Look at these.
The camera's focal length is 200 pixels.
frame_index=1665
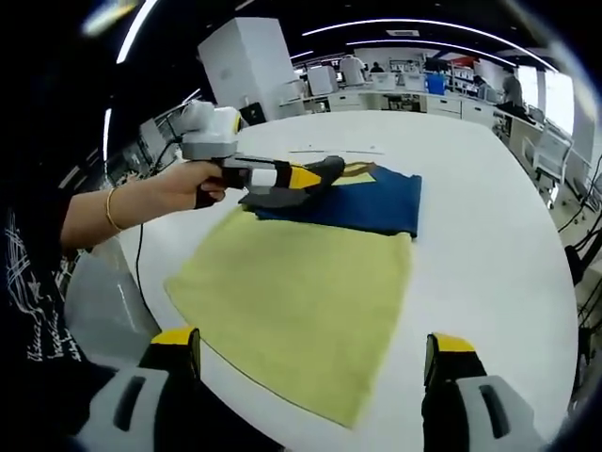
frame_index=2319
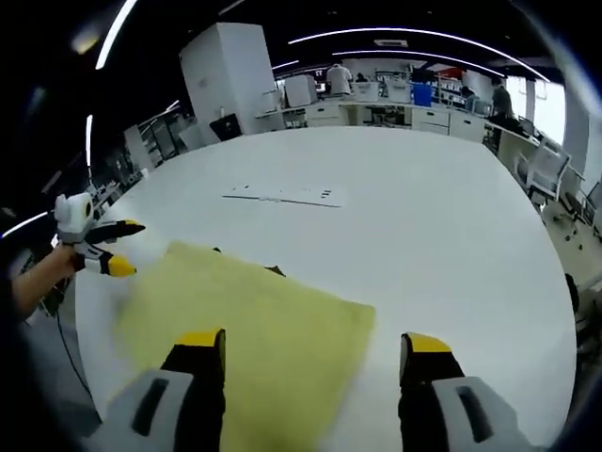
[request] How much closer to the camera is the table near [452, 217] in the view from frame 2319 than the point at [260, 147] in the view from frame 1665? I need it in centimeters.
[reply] 46.7
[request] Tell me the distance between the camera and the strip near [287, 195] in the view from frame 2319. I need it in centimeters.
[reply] 37.5
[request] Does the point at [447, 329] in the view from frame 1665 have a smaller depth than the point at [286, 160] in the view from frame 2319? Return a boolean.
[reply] True
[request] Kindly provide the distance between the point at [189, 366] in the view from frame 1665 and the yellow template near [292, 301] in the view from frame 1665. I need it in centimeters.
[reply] 16.7
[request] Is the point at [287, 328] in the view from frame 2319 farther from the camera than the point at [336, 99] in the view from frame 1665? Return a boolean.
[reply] False
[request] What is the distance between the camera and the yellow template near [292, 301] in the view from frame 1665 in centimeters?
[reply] 22.5
